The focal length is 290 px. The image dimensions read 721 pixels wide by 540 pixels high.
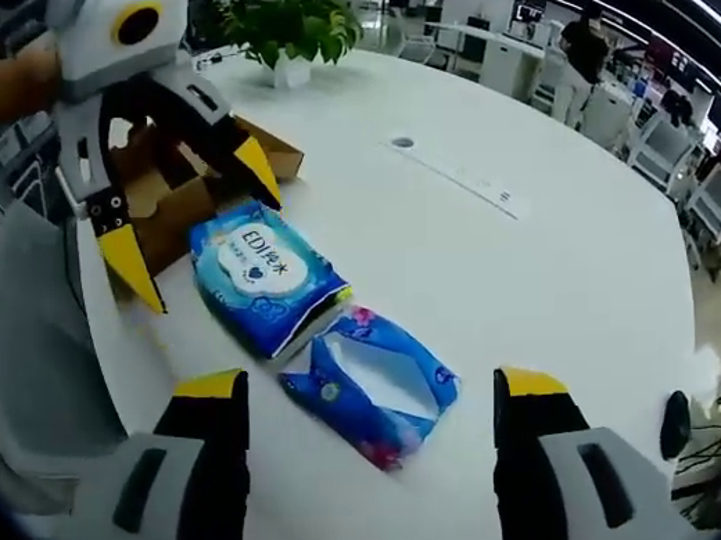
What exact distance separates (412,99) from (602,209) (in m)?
0.529

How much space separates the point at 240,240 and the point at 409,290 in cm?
19.3

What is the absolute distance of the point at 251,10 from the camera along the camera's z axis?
45.1 centimetres

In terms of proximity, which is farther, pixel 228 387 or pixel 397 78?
pixel 397 78

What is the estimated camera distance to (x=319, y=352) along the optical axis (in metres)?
0.224

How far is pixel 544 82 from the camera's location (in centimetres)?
197.6

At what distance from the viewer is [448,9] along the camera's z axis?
344.6 cm

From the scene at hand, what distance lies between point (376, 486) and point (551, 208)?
1.560 ft

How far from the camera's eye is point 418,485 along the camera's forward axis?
0.200 metres

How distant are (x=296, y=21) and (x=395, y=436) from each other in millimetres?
803

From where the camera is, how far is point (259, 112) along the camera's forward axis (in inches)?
22.97

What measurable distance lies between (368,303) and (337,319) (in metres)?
0.065

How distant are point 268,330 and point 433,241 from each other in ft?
0.751

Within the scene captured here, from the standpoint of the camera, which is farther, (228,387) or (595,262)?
(595,262)

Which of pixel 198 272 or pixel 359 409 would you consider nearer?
pixel 359 409

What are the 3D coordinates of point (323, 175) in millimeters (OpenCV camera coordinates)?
(-58, -147, 437)

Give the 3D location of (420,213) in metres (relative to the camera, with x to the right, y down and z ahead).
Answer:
(0.083, -0.077, 0.390)

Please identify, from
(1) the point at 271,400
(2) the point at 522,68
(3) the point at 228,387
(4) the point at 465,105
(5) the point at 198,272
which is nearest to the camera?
(3) the point at 228,387

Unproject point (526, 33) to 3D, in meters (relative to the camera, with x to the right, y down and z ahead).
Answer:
(2.790, -3.924, 3.094)

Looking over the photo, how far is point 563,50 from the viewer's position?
145.2 centimetres

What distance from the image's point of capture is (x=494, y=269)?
0.338m

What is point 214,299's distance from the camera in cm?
26.2

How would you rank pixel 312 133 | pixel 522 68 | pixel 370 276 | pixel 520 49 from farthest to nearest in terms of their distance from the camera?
pixel 522 68, pixel 520 49, pixel 312 133, pixel 370 276
